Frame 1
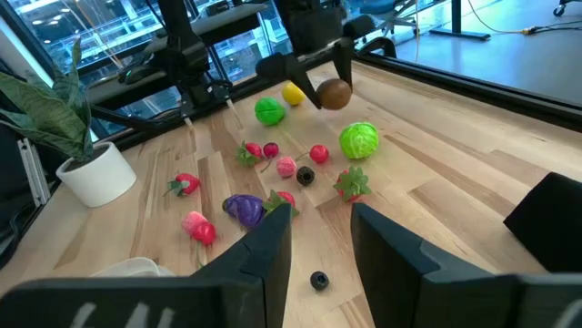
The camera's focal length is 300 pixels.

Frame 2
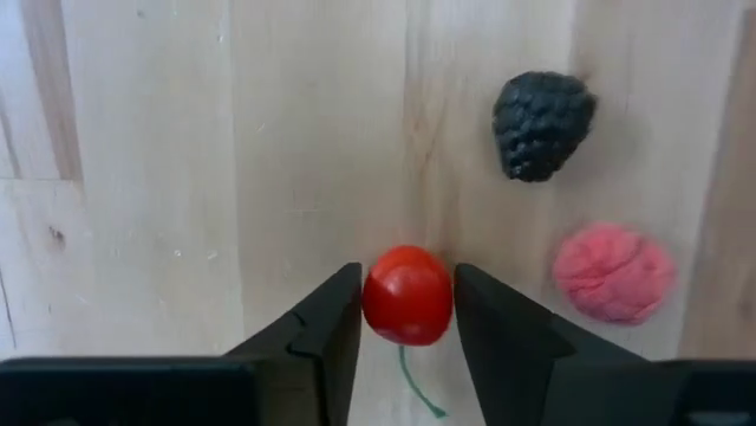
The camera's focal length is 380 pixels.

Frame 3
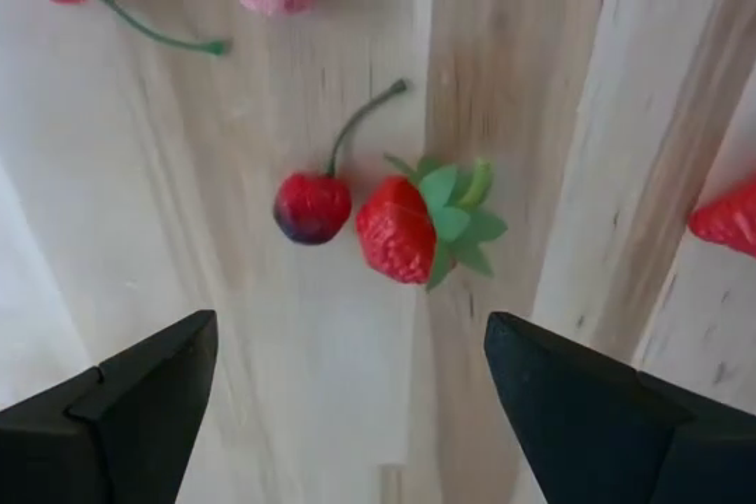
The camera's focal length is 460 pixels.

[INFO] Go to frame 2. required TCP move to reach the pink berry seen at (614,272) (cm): right: 4.7 / up: 1.1 / back: 1.4
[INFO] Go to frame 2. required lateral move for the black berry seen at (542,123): right
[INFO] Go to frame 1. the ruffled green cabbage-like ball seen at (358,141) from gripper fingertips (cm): 26.5
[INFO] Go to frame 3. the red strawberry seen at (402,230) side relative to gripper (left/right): right
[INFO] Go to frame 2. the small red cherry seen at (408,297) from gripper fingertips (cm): 1.5
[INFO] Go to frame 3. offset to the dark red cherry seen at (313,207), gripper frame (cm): left: 1.2 / up: 2.3 / forward: 3.5
